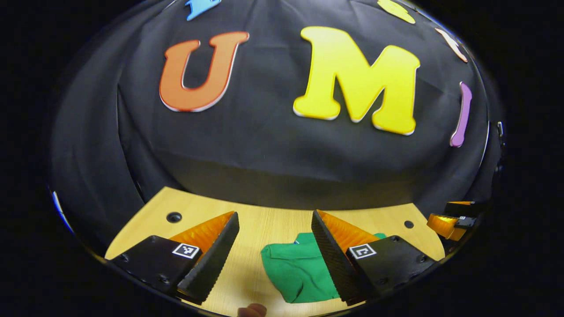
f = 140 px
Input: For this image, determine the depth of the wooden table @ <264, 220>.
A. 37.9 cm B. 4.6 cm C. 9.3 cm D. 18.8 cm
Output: A.
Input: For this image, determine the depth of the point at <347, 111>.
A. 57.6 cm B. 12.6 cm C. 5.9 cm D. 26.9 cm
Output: D.
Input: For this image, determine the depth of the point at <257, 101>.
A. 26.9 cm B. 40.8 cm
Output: A.
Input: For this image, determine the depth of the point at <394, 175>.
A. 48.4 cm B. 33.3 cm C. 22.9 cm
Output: B.
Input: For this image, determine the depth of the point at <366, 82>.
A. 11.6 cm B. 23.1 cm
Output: B.
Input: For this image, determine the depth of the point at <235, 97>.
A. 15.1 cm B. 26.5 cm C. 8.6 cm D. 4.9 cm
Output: B.
